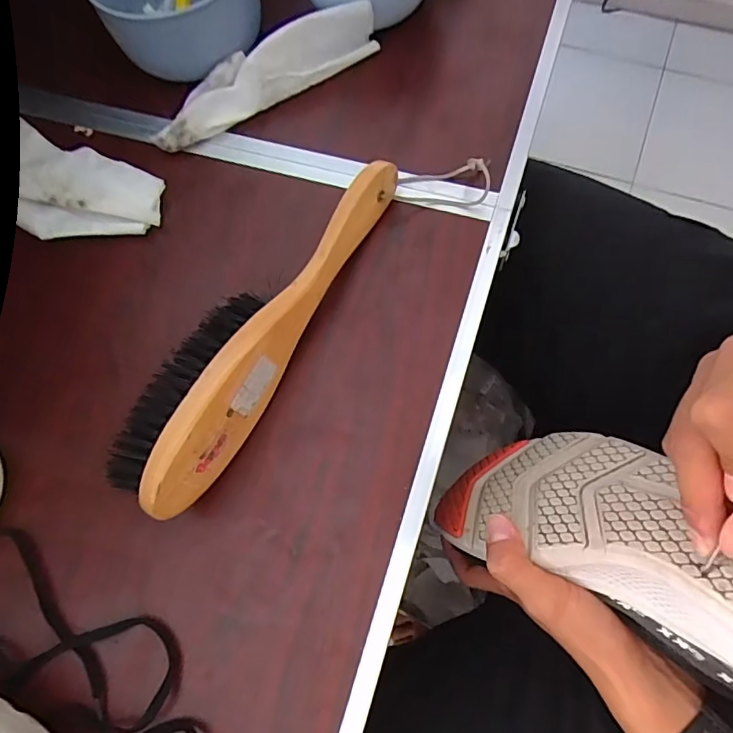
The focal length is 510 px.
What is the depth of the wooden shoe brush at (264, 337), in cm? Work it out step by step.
Edges: (393, 163), (138, 504)
True size across the view ≈ 24.6 cm
Size in the image = √((393 − 138)² + (504 − 163)²) = 426 px
Depth = focal length × true size ÷ size in the image = 510 × 24.6 ÷ 426 = 29.5 cm
